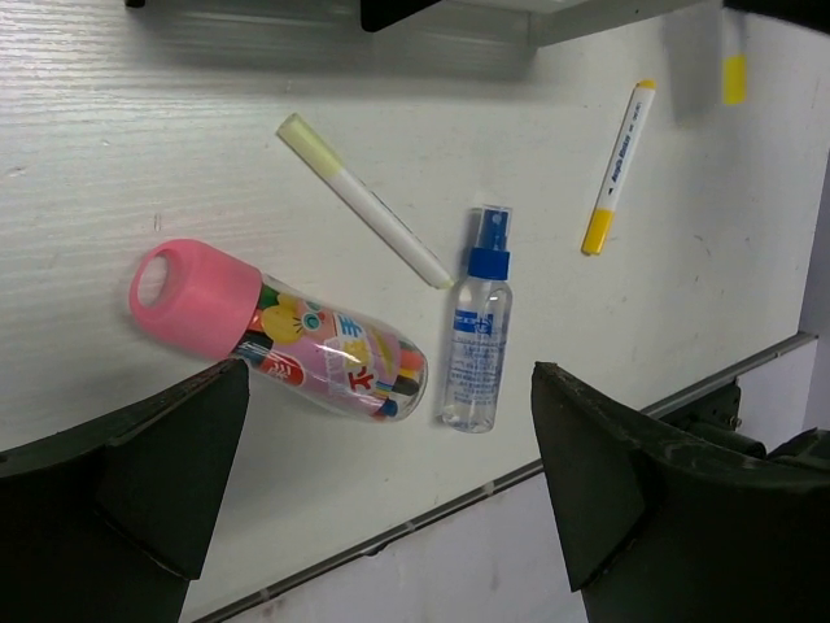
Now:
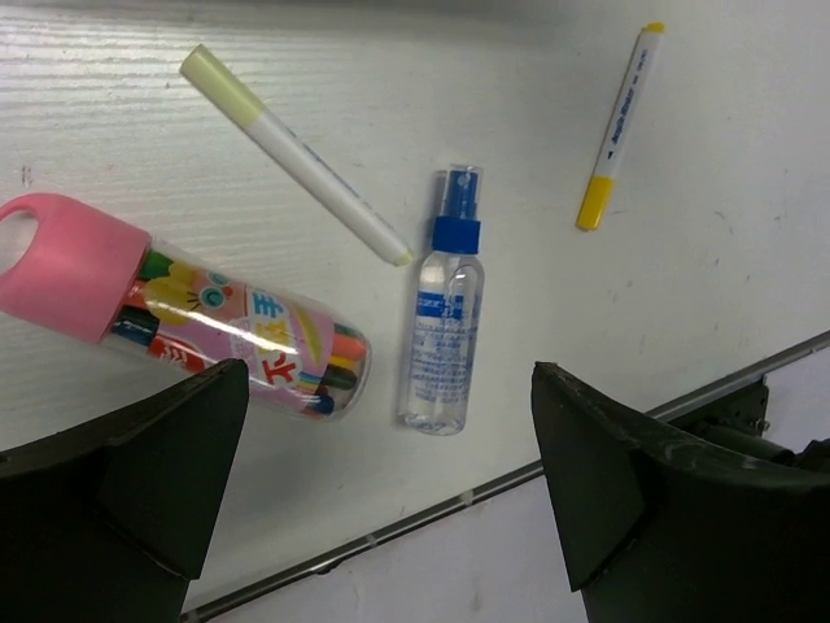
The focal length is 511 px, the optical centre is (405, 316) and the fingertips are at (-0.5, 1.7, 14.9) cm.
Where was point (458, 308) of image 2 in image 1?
[490, 324]
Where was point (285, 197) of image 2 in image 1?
[353, 234]
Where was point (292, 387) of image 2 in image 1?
[370, 394]
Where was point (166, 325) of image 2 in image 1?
[278, 344]
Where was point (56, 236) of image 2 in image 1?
[201, 276]
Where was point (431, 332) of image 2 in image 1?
[468, 345]
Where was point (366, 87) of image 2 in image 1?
[418, 141]
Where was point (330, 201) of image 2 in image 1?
[389, 237]
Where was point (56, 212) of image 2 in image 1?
[199, 256]
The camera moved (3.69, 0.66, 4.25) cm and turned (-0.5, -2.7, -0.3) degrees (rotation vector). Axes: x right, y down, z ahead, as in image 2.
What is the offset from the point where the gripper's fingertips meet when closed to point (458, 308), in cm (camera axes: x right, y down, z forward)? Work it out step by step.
Match in image 1: (490, 324)
Lens distortion: small
With the camera's turn undone = (490, 324) rotated by (0.5, 2.7, 0.3) degrees = (515, 320)
Disparity in x = 515 - 458 = 57 px
Pixels from centre = 515 - 405 = 110 px
Depth = (focal length * move right - pixels from centre * move ahead) / disparity = (511 * 3.69 - 110 * 4.25) / 57 = (1885.59 - 467.5) / 57 = 1418.09 / 57 = 24.9 cm
Right of the camera = (x - centre x) * depth / focal length = (458 - 405) * 24.9 / 511 = 2.6 cm
Down from the camera = (y - centre y) * depth / focal length = (308 - 316) * 24.9 / 511 = -0.4 cm
Offset = (right, down, depth) - fingertips = (2.6, -0.4, 24.9) - (-0.5, 1.7, 14.9) = (3.1, -2.1, 10.0) cm
Between the fingers? no
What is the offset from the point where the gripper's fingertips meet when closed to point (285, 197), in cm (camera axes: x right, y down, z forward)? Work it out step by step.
Match in image 1: (353, 234)
Lens distortion: small
With the camera's turn undone = (353, 234) rotated by (0.5, 2.7, 0.3) degrees = (378, 230)
Disparity in x = 378 - 285 = 93 px
Pixels from centre = 378 - 405 = -27 px
Depth = (focal length * move right - pixels from centre * move ahead) / disparity = (511 * 3.69 - (-27) * 4.25) / 93 = (1885.59 - (-114.75)) / 93 = 2000.34 / 93 = 21.5 cm
Right of the camera = (x - centre x) * depth / focal length = (285 - 405) * 21.5 / 511 = -5.0 cm
Down from the camera = (y - centre y) * depth / focal length = (197 - 316) * 21.5 / 511 = -5.0 cm
Offset = (right, down, depth) - fingertips = (-5.0, -5.0, 21.5) - (-0.5, 1.7, 14.9) = (-4.5, -6.7, 6.6) cm
Between the fingers? no
